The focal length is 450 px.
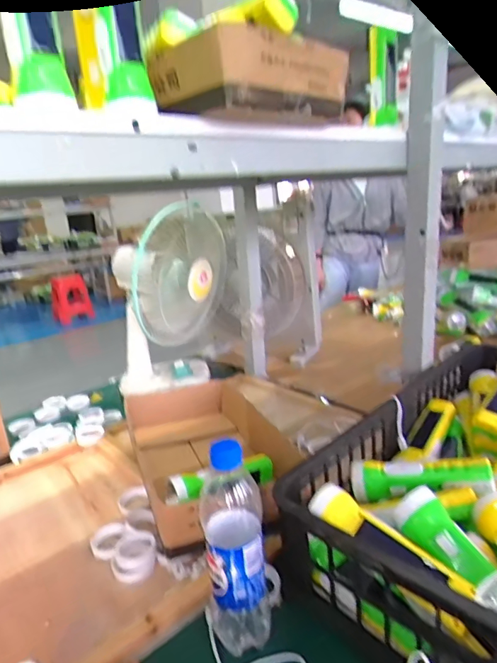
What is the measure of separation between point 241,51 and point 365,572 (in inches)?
20.43

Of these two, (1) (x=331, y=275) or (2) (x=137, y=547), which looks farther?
(1) (x=331, y=275)

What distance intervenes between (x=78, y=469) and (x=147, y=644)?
416mm

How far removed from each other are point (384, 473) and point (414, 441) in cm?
15.1

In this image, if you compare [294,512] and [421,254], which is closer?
[294,512]

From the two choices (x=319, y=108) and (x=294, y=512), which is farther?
(x=319, y=108)

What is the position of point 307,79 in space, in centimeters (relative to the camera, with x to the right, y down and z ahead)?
(6.7, -28.3, 50.6)

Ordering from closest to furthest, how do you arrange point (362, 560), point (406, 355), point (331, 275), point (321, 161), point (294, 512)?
point (362, 560) < point (294, 512) < point (321, 161) < point (406, 355) < point (331, 275)

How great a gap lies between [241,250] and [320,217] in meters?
1.55

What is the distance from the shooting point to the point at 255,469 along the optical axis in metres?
0.71

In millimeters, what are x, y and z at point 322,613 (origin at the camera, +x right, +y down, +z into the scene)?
(82, 313, 499)

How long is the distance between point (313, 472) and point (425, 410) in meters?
0.31

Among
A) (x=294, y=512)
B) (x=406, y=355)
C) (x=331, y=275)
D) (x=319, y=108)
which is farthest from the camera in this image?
(x=331, y=275)

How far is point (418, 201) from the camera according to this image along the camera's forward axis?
728 mm

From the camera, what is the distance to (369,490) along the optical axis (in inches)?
23.49

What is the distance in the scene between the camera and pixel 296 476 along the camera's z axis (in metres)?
0.56

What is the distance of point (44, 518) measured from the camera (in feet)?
2.33

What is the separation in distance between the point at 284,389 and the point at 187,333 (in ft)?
0.90

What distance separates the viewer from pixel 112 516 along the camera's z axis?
0.70 meters

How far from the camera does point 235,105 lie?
0.44m

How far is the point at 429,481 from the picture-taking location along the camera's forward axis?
574 mm

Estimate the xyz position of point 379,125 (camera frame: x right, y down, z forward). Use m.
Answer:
(0.228, -0.358, 0.779)

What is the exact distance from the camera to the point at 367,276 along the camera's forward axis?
105.05 inches
